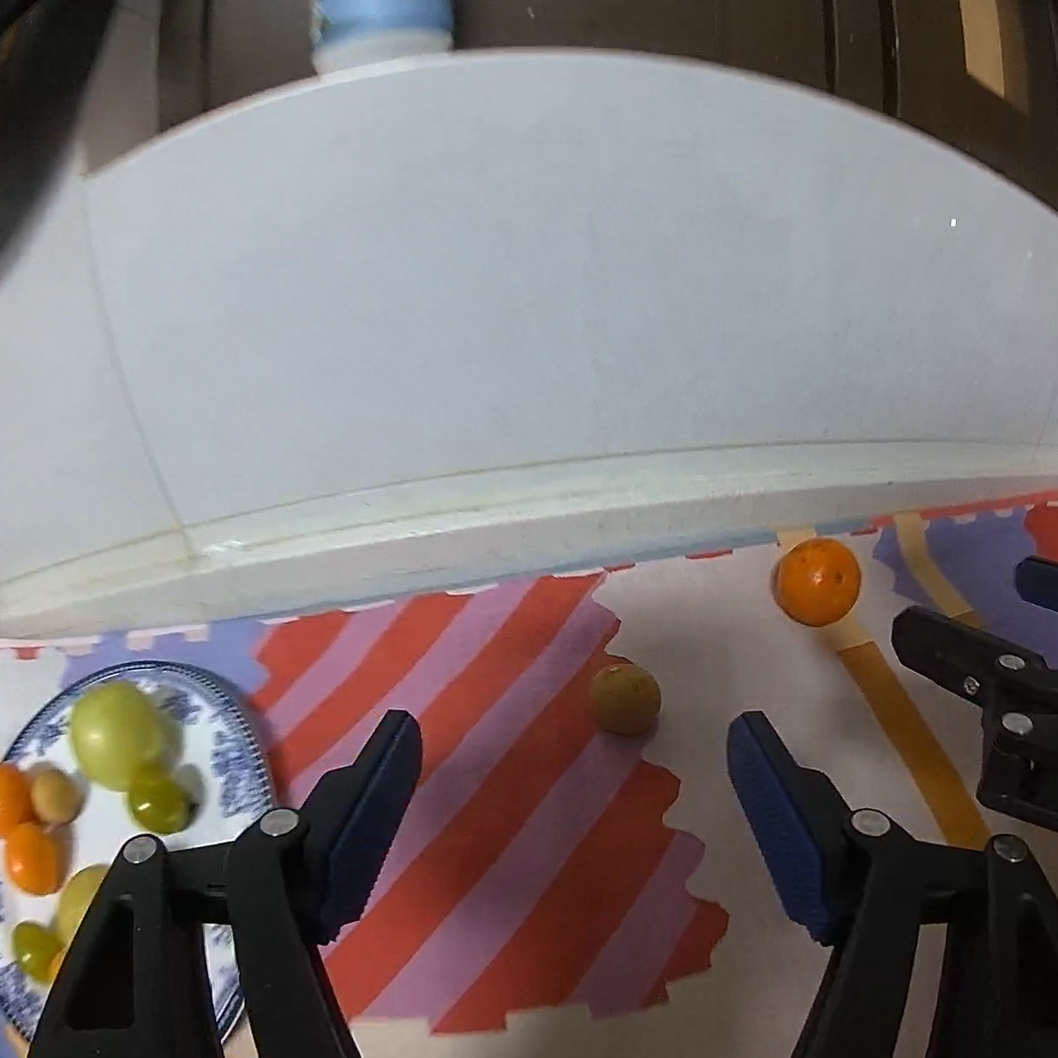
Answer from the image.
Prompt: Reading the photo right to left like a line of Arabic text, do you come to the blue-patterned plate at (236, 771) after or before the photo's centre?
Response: after

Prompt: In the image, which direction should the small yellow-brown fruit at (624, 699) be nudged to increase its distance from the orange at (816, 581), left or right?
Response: left

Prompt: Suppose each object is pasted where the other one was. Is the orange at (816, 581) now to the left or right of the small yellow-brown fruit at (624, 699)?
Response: left

